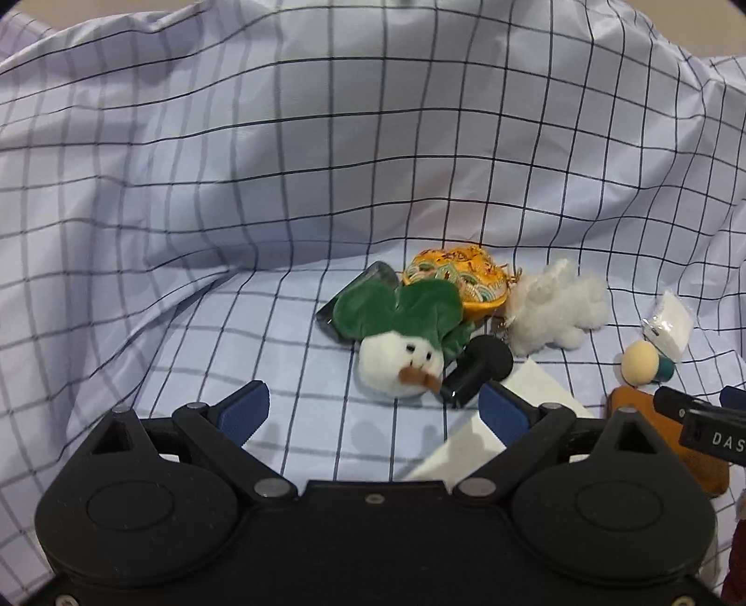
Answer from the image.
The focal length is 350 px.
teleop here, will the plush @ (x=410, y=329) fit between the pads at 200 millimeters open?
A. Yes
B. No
A.
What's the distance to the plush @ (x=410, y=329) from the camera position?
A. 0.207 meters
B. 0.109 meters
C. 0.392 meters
A.
